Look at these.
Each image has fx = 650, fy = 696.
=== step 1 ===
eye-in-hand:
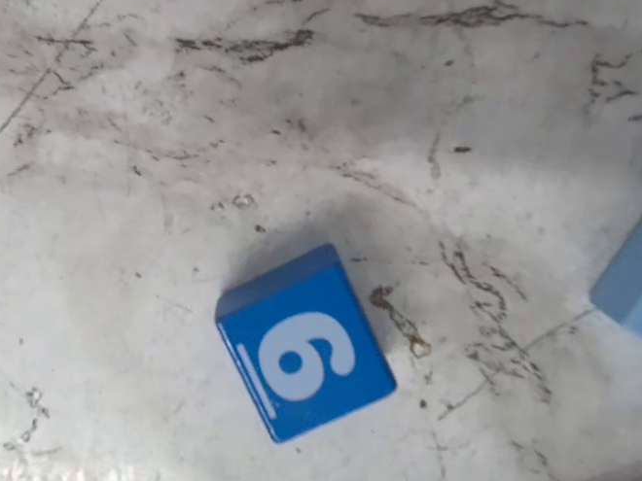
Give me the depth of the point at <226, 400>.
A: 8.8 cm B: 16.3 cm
B
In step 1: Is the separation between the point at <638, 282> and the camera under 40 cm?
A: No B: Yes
B
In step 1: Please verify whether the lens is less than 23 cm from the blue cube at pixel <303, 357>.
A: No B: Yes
B
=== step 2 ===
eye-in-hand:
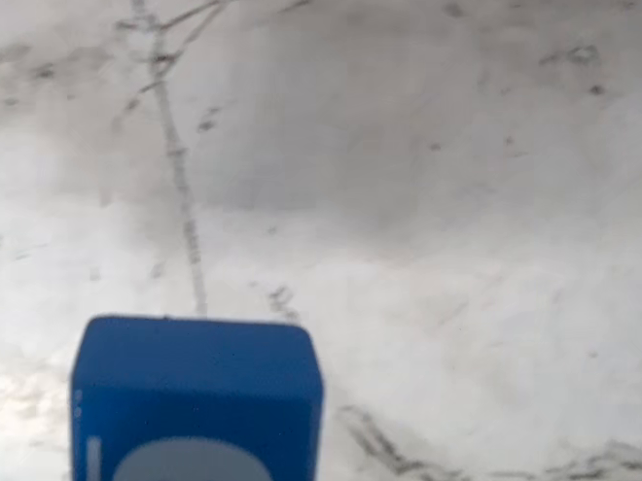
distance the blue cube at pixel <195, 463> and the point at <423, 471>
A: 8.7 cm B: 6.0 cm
A
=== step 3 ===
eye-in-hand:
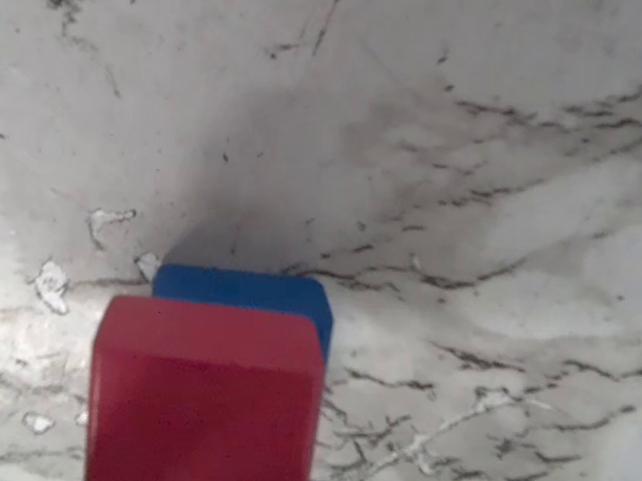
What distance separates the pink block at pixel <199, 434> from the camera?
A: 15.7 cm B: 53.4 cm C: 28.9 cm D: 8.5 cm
D
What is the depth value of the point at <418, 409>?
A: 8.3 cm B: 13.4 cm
B
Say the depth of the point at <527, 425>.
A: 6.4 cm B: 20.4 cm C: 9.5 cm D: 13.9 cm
D
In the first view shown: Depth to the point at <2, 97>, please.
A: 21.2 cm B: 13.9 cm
B
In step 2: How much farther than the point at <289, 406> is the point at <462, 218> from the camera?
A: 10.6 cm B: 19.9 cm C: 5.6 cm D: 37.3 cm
C
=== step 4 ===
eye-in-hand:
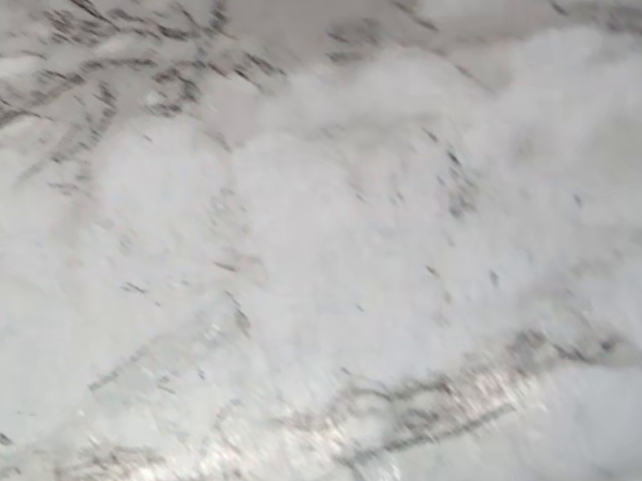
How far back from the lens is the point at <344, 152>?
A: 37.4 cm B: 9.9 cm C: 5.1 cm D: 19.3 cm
D
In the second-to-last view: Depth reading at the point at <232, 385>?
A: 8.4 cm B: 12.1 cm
A
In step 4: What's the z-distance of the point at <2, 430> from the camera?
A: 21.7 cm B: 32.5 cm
A
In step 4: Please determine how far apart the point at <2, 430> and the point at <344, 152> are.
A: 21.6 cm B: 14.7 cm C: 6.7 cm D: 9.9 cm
B
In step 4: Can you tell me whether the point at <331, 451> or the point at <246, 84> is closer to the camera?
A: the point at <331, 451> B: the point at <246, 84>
B
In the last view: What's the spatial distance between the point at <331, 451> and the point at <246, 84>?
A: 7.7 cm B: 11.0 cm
B
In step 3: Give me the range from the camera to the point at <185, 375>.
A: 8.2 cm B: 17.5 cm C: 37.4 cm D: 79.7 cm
A
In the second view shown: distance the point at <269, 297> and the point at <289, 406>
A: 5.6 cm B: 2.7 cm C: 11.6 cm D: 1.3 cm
A
